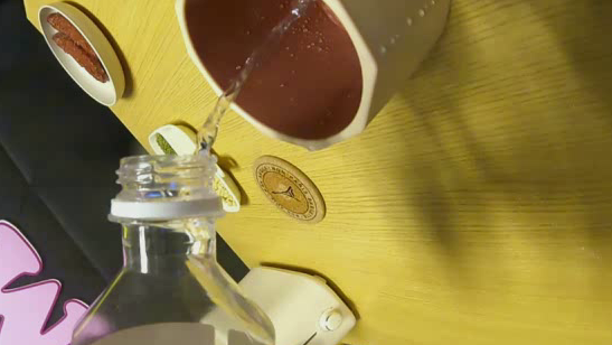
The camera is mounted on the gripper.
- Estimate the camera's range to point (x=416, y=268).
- 353 mm
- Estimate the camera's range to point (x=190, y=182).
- 97 mm
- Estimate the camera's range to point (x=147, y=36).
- 378 mm
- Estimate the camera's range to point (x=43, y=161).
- 619 mm
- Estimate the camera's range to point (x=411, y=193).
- 300 mm
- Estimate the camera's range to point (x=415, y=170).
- 281 mm
